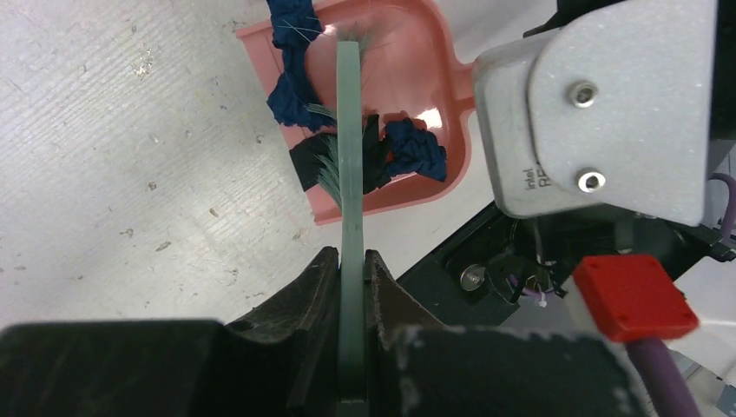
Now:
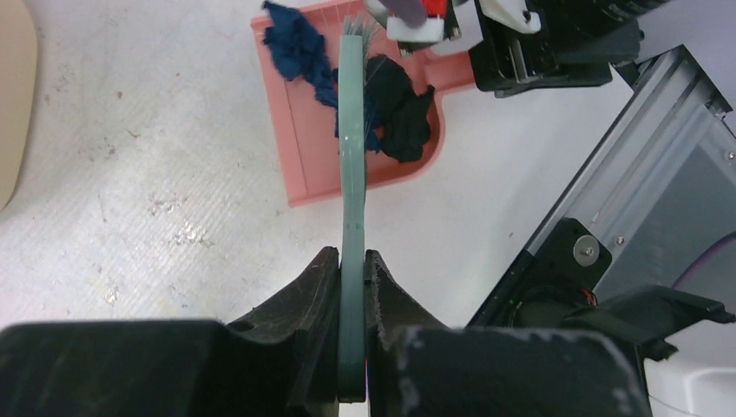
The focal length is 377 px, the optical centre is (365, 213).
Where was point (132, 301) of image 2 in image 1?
[165, 81]
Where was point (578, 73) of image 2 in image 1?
moved
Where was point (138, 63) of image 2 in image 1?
out of view
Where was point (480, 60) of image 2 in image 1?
moved
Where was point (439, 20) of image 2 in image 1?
moved
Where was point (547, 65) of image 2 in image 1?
moved
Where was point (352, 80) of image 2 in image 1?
moved
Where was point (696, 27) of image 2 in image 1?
out of view
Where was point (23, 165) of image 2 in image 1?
out of view
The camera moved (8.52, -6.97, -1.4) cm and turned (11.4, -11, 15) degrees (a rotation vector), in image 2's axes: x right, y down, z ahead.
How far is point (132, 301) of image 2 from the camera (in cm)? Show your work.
Same point in image 1: (165, 81)
Lens distortion: small
Without the rotation = (165, 81) rotated by (-11.4, 11, -15) degrees = (240, 207)
Parallax in x = 240 - 132 = 108 px
Pixels from centre = 240 - 365 = -125 px
Depth = (focal length · move right - pixels from centre · move ahead) / parallax = (377 · 8.52 - (-125) · (-1.4)) / 108 = (3212.04 - 175) / 108 = 3037.04 / 108 = 28.1 cm
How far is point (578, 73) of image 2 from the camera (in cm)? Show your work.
Same point in image 1: it moved, so can't triangulate
Depth ≈ 20.1 cm
